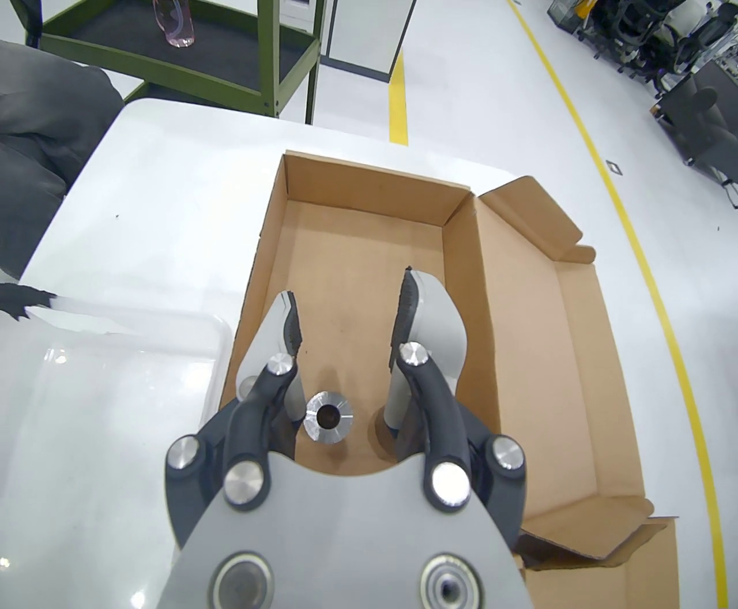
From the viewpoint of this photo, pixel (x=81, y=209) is 29 cm away.
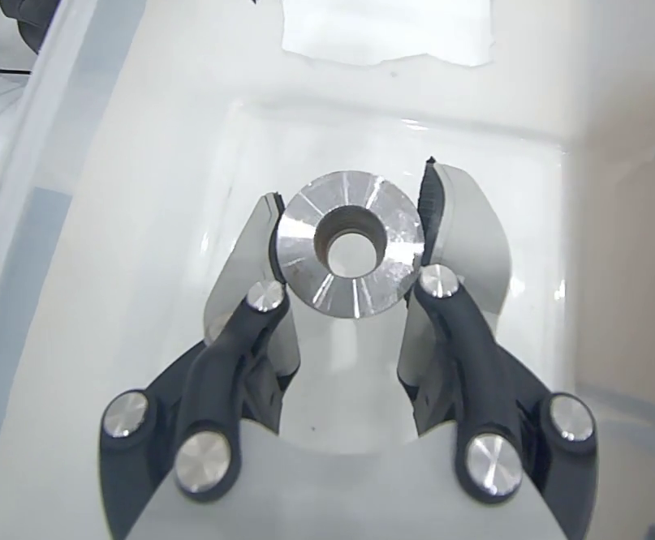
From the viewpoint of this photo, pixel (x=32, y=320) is 11 cm away.
